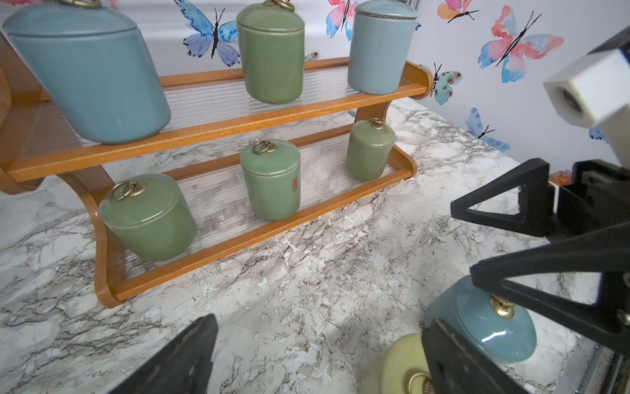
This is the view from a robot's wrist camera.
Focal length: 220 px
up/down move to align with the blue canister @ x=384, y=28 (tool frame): Up by 14.1 cm
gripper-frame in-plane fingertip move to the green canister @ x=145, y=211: Left by 18.0 cm; down by 2.5 cm
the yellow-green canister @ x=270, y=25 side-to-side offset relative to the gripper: Left by 4.8 cm
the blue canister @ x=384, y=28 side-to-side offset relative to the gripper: Right by 7.9 cm
